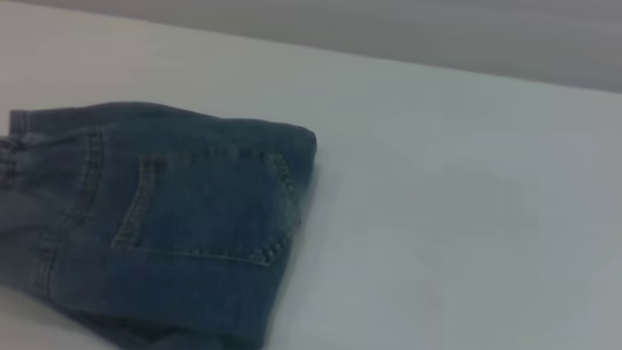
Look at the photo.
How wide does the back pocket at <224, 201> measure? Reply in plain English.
0.123 meters wide.
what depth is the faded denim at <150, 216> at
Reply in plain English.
The depth is 0.511 meters.
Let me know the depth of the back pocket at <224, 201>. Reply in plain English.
The depth is 0.531 meters.
